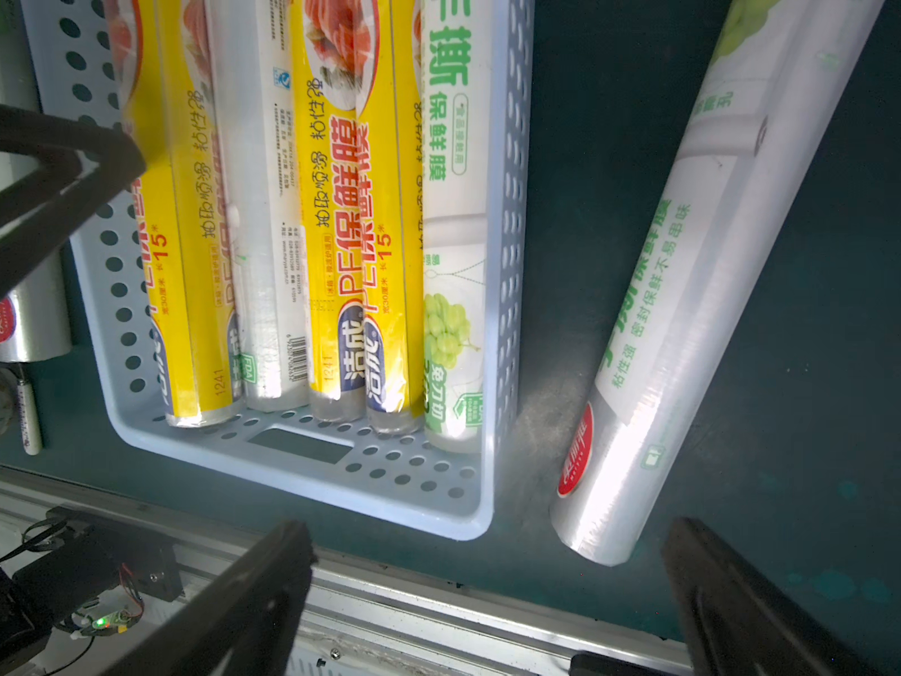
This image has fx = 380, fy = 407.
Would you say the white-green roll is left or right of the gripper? right
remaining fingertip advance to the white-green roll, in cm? 8.8 centimetres
